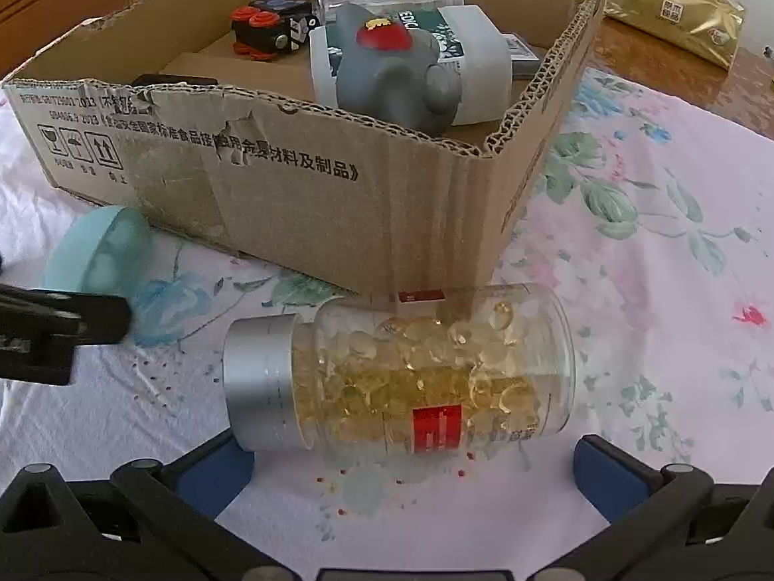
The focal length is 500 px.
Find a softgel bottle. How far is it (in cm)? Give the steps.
Pixel: (451, 368)
Opposite edges: (225, 388), (574, 361)
Size in pixels = sqrt((574 - 225)**2 + (388 - 361)**2) = 350 px
Real size ~ 9.5 cm
Distance = focal length * real size / size in pixels = 500 * 9.5 / 350 = 13.6 cm
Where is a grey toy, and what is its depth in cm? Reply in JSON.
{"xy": [392, 78], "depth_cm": 13.2}
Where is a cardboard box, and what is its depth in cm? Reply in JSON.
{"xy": [359, 203], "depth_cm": 13.7}
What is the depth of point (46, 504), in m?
0.07
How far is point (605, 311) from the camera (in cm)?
18.3
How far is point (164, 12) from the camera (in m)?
0.24
